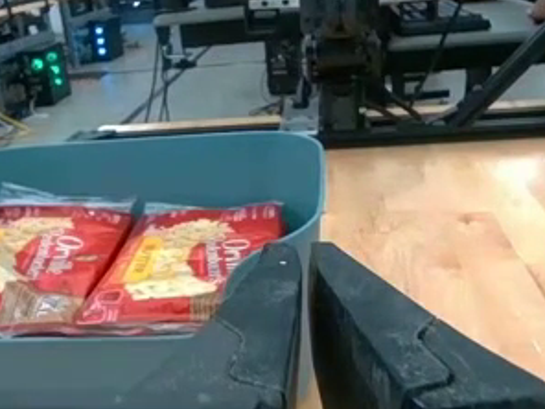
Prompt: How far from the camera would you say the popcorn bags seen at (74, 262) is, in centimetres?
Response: ~36.0 centimetres

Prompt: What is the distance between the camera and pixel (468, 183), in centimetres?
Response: ~61.4 centimetres

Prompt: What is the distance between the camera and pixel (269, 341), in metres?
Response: ~0.070 metres

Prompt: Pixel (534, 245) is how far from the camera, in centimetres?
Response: ~48.3 centimetres

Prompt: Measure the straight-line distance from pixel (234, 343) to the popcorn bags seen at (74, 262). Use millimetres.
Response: ~314 millimetres

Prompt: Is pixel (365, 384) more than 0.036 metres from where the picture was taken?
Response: Yes

